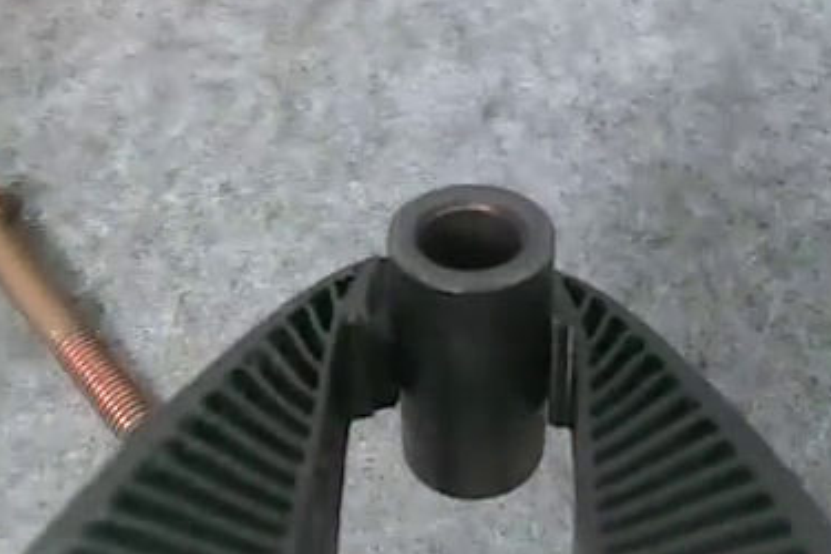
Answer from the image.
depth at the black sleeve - 4 inches
